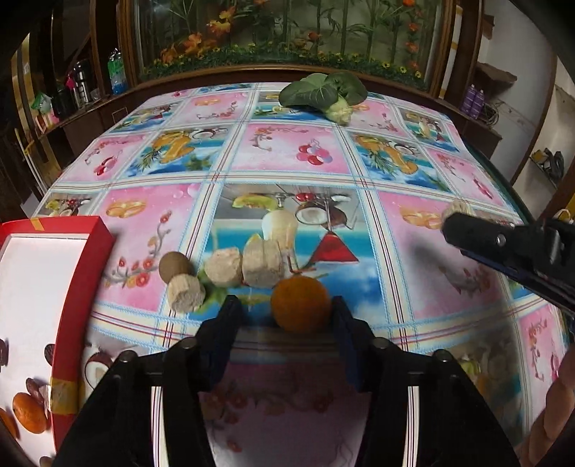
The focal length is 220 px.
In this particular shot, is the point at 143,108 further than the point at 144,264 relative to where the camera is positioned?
Yes

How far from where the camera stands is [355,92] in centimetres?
29.2

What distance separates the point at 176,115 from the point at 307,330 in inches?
16.01

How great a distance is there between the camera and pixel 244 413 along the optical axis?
87 millimetres

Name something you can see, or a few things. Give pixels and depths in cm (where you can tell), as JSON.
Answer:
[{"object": "red box", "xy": [76, 287]}, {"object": "orange", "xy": [300, 304], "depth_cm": 10.2}, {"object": "leafy green vegetable", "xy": [323, 93], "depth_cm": 27.5}, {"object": "brown kiwi", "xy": [175, 266], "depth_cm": 11.9}]

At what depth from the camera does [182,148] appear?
0.24m

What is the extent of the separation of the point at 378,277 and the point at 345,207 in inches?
2.64

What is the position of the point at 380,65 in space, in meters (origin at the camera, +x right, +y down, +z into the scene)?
(0.526, -0.975, 0.841)

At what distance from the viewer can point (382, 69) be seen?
0.85 meters

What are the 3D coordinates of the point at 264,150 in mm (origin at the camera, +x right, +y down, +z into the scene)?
(-23, -104, 233)

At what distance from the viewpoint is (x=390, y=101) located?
0.37 metres

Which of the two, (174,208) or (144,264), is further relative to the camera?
(174,208)

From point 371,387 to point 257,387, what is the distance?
0.199ft

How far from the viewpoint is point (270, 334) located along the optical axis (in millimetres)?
116

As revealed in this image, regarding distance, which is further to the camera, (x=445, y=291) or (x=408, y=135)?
(x=408, y=135)

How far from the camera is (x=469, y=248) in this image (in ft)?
0.28

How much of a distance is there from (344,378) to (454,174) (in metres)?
0.32

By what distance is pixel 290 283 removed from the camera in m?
0.11
